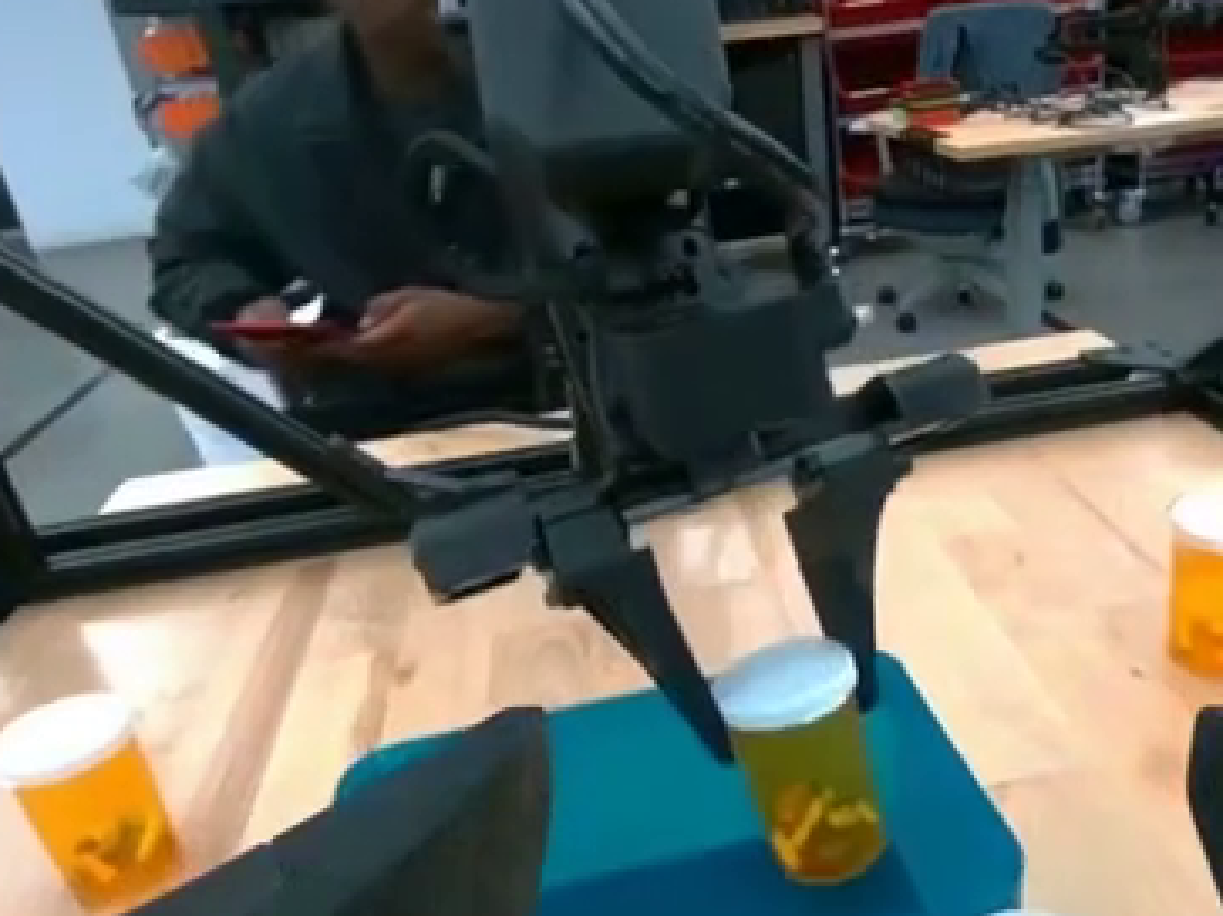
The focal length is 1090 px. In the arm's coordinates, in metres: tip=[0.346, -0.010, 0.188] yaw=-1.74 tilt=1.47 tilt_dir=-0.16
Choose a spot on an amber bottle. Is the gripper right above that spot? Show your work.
Amber bottle: at (810, 759)
Where the gripper would land: below the image
Gap right in the image ~ -0.013 m
Gap up in the image ~ 0.175 m
Image right, in the arm's axes = (cos(yaw), sin(yaw)) = (cos(-1.74), sin(-1.74)) = (-0.168, -0.986)
Image up, in the arm's axes = (-sin(yaw), cos(yaw)) = (0.986, -0.168)
Move = gap right * image right + gap up * image up = -0.013 * (-0.168, -0.986) + 0.175 * (0.986, -0.168) = (0.175, -0.017) m
Target = tip + move = (0.346, -0.010) + (0.175, -0.017) = (0.521, -0.027) m
Distance to move = sqrt(0.175**2 + (-0.017)**2) = 0.176 m
Lined up (within 0.02 m)? 0.176 >= 0.02, so no
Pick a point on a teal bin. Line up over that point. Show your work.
Teal bin: at (688, 867)
Where the gripper would land: below the image
Gap right in the image ~ -0.060 m
Gap up in the image ~ 0.205 m
Image right, in the arm's axes = (cos(yaw), sin(yaw)) = (cos(-1.74), sin(-1.74)) = (-0.168, -0.986)
Image up, in the arm's axes = (-sin(yaw), cos(yaw)) = (0.986, -0.168)
Move = gap right * image right + gap up * image up = -0.060 * (-0.168, -0.986) + 0.205 * (0.986, -0.168) = (0.212, 0.025) m
Target = tip + move = (0.346, -0.010) + (0.212, 0.025) = (0.558, 0.015) m
Distance to move = sqrt(0.212**2 + 0.025**2) = 0.213 m
Lined up before the move (within 0.02 m)? 0.213 >= 0.02, so no
